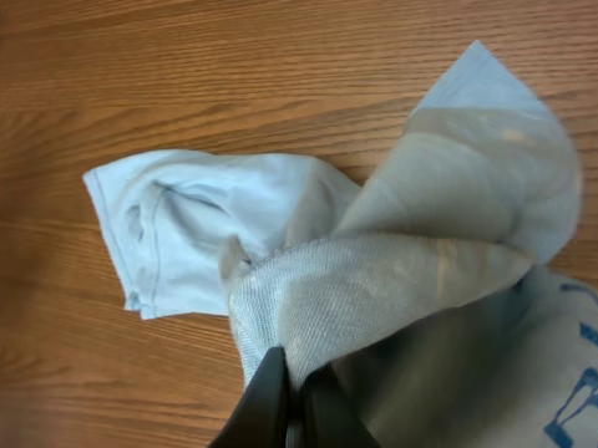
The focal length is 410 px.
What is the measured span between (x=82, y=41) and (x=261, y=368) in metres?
0.45

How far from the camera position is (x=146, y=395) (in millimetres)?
414

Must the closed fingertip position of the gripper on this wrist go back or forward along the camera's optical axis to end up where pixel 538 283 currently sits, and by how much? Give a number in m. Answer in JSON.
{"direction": "forward", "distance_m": 0.180}

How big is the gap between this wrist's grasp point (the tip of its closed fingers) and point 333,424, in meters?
0.04

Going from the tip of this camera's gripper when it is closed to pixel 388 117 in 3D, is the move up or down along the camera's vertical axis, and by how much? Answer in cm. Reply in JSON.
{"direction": "up", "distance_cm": 11.6}

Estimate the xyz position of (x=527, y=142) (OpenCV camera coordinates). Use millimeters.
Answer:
(152, -54, 269)

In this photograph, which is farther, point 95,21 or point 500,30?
point 95,21

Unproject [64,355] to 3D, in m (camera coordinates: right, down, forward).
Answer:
(-0.267, 0.149, 0.453)

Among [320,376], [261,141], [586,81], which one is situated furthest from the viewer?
[261,141]

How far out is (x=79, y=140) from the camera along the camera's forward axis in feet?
1.38

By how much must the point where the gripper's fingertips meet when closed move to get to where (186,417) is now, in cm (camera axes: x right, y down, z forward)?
(-11.0, 15.7, 30.3)

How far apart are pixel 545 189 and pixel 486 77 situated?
8.7cm

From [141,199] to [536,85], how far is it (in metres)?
0.34

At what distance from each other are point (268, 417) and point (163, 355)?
378 mm

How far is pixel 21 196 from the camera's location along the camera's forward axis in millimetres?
460

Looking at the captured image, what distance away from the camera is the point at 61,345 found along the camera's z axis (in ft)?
1.49

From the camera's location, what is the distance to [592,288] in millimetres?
269

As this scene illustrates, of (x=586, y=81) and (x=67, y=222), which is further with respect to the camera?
(x=67, y=222)

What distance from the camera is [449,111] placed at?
0.29 m

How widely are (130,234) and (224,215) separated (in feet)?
0.38

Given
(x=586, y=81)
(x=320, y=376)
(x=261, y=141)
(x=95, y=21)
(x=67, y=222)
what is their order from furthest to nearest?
(x=67, y=222) > (x=95, y=21) > (x=261, y=141) > (x=586, y=81) > (x=320, y=376)

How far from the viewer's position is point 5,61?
453 mm

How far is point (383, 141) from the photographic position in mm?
311

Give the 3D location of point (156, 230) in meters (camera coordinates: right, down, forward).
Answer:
(-0.134, 0.006, 0.376)

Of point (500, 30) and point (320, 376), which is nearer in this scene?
point (320, 376)

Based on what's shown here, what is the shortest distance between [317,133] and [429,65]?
0.10 meters

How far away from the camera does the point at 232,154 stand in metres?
0.36
